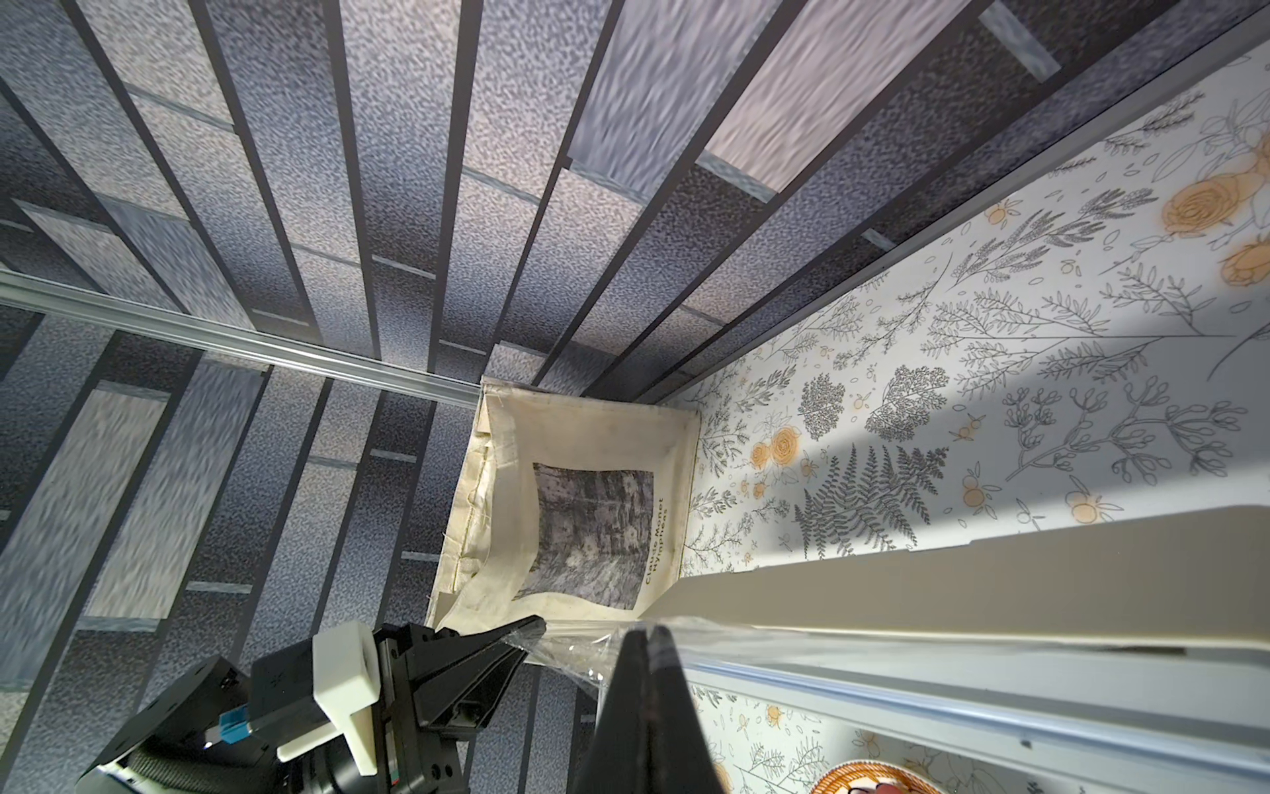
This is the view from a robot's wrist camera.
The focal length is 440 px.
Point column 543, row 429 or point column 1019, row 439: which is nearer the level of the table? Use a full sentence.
The one that's lower is point column 1019, row 439.
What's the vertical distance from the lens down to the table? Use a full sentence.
The camera is 0.340 m above the table.
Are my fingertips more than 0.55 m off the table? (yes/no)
No
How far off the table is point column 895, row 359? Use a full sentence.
Relative to the table, the height of point column 895, row 359 is 0.000 m.
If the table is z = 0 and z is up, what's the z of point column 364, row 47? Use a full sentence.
Measured up from the table, point column 364, row 47 is at 0.449 m.
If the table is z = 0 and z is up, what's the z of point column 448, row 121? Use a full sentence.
Measured up from the table, point column 448, row 121 is at 0.389 m.
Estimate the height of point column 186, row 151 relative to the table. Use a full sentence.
Measured up from the table, point column 186, row 151 is at 0.607 m.
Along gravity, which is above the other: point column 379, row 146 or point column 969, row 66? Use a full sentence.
Of point column 379, row 146 and point column 969, row 66, point column 379, row 146 is higher.
